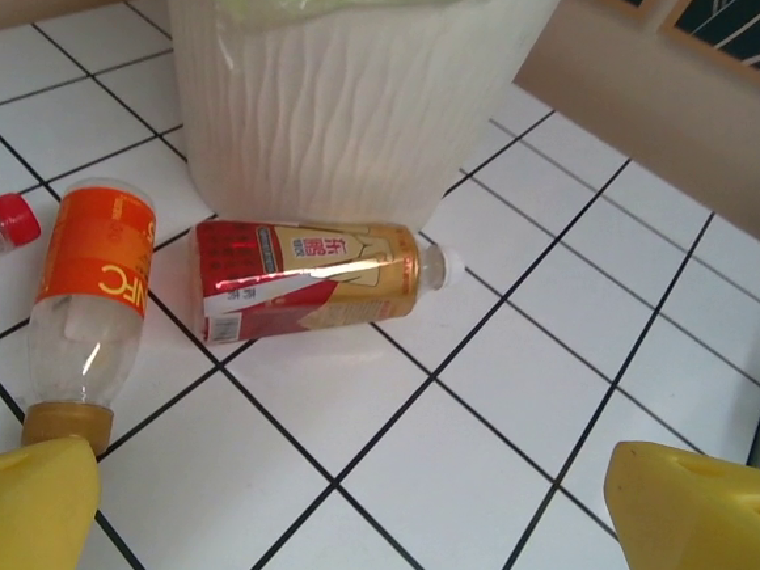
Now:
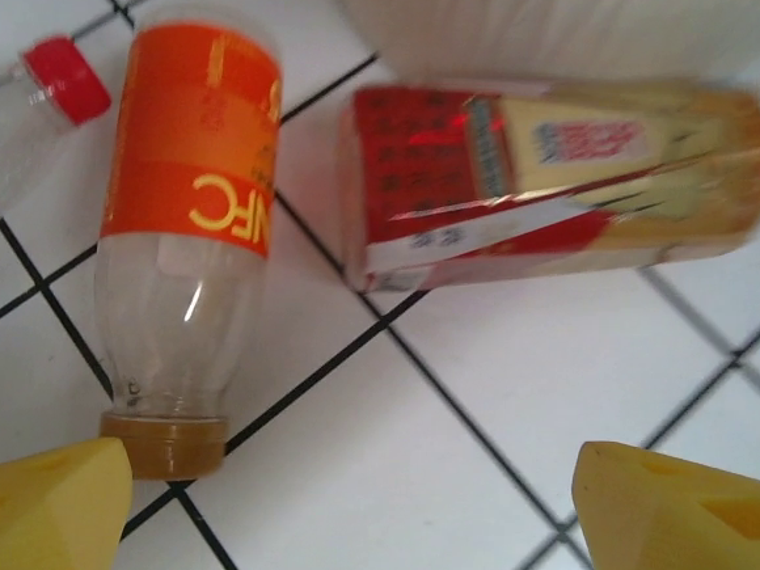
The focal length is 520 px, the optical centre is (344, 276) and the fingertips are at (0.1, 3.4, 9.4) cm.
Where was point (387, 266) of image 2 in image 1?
[215, 311]
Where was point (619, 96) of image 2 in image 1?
[336, 227]
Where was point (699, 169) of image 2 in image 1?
[378, 260]
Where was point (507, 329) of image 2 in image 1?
[298, 366]
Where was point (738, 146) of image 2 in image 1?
[397, 249]
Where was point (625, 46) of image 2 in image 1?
[341, 204]
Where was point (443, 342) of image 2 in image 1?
[259, 377]
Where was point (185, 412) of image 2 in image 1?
[88, 401]
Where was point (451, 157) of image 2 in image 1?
[249, 254]
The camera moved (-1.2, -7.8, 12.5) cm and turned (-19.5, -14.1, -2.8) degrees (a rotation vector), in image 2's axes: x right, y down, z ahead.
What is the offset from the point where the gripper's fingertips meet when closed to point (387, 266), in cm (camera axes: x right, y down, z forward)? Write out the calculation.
Same point in image 1: (215, 311)
Lens distortion: small
Corrected for the turn = (215, 311) rotated by (19.5, 14.1, 2.8) degrees = (347, 128)
Disparity in y = 128 - 266 = -138 px
Pixels from centre = 128 - 276 = -148 px
Depth = (focal length * move down - pixels from centre * move ahead) / disparity = (520 * (-7.8) - (-148) * 12.5) / (-138) = (-4056 - (-1850)) / (-138) = -2206 / (-138) = 16.0 cm
Right of the camera = (x - centre x) * depth / focal length = (387 - 344) * 16.0 / 520 = 1.3 cm
Down from the camera = (y - centre y) * depth / focal length = (266 - 276) * 16.0 / 520 = -0.3 cm
From the fingertips = (right, down, depth) - fingertips = (1.3, -0.3, 16.0) - (0.1, 3.4, 9.4) = (1.2, -3.7, 6.6) cm
Is that point where the fingertips would close? no
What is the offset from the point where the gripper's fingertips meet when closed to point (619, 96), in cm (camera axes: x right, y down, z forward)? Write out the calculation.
Same point in image 1: (336, 227)
Lens distortion: small
Corrected for the turn = (336, 227) rotated by (19.5, 14.1, 2.8) degrees = (481, 32)
Disparity in x = 481 - 619 = -138 px
Pixels from centre = 481 - 344 = 137 px
Depth = (focal length * move right - pixels from centre * move ahead) / disparity = (520 * (-1.2) - 137 * 12.5) / (-138) = (-624 - 1712.5) / (-138) = -2336.5 / (-138) = 16.9 cm
Right of the camera = (x - centre x) * depth / focal length = (619 - 344) * 16.9 / 520 = 8.9 cm
Down from the camera = (y - centre y) * depth / focal length = (96 - 276) * 16.9 / 520 = -5.8 cm
From the fingertips = (right, down, depth) - fingertips = (8.9, -5.8, 16.9) - (0.1, 3.4, 9.4) = (8.8, -9.2, 7.5) cm
Is that point where the fingertips would close? no
